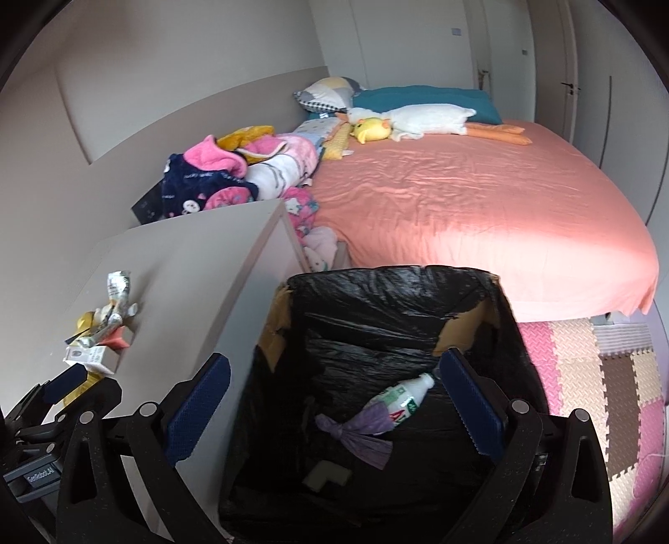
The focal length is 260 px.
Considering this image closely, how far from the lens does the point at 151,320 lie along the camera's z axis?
261mm

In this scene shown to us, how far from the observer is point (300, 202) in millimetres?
733

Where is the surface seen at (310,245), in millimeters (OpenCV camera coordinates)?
(-68, -96, 686)

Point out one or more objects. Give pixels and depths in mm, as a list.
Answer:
- pink bed [481,209]: 715 mm

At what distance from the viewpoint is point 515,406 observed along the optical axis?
61mm

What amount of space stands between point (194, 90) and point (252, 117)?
16.13 inches

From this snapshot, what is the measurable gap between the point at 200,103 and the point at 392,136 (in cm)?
96.8

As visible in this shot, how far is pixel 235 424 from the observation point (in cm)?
25.2

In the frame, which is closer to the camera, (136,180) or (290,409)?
(290,409)

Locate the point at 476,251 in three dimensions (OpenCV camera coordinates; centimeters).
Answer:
(42.4, -9.1, 68.9)

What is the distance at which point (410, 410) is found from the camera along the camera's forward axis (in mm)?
379

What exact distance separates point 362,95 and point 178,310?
1.859 m

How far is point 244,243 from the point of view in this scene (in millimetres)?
316

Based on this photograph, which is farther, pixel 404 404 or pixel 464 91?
pixel 464 91

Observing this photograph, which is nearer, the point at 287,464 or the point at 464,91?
the point at 287,464

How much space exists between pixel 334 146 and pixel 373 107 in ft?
1.795

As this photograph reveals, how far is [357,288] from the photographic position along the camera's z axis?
1.230 ft

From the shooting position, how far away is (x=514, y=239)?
63.4 cm
